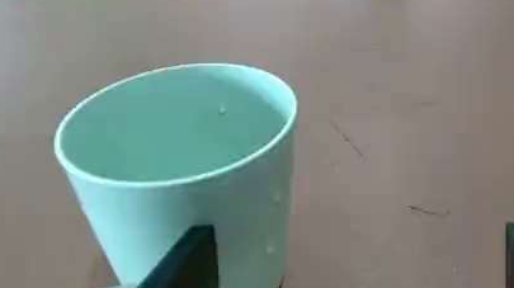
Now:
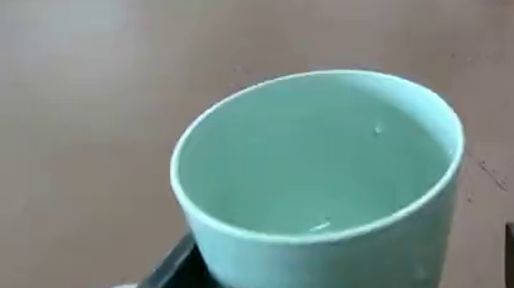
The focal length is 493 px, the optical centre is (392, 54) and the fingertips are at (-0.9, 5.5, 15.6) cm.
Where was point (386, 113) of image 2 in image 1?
[232, 94]
